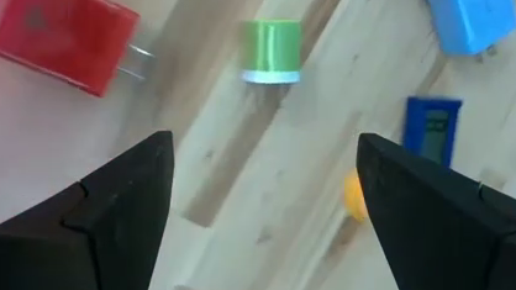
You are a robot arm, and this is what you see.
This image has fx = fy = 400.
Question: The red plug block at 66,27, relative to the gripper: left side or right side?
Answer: Left

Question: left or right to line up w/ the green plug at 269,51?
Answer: Right

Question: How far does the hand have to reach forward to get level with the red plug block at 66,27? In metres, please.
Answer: About 0.087 metres

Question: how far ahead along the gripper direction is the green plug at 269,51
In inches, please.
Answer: About 4.4 inches

